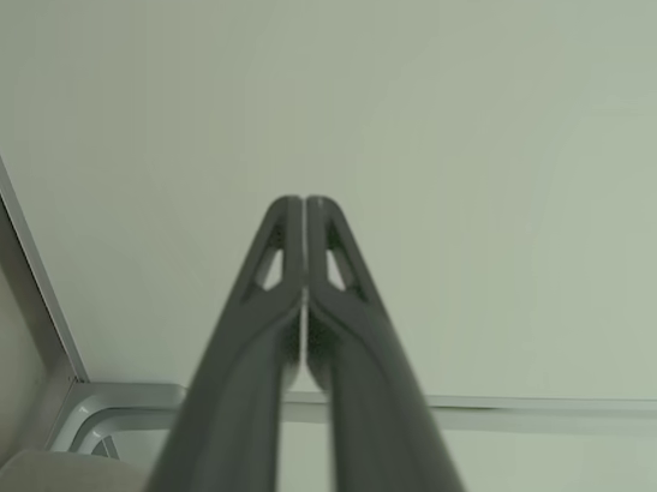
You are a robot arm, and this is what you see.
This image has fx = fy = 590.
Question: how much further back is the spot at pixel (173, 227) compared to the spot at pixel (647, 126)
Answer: 122 mm

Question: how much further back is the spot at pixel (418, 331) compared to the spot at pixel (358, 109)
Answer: 215 mm

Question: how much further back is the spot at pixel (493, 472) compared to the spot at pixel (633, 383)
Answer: 158 mm

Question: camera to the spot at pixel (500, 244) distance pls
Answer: 727 mm

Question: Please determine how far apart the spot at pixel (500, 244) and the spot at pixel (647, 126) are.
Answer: 206 mm

